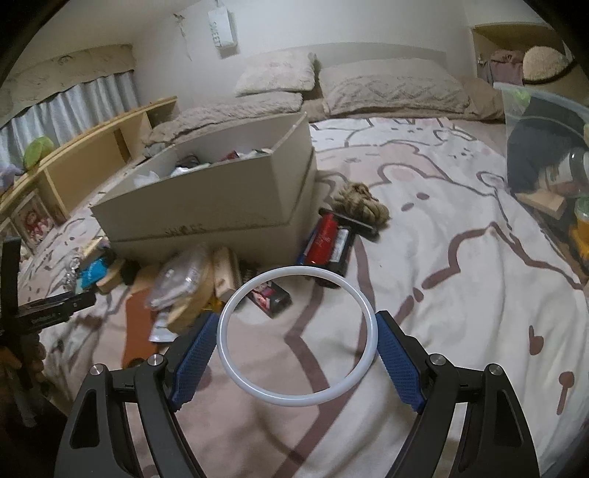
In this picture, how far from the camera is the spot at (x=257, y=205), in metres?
0.199 m
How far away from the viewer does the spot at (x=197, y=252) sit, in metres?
0.223 m
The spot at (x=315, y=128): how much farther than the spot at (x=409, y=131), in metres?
0.130 m
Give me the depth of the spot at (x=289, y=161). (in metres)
0.215 m
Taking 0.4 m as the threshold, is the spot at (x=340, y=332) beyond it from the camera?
no
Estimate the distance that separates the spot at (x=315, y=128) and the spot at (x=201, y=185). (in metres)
0.632 m
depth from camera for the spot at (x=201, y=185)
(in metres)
0.191 m
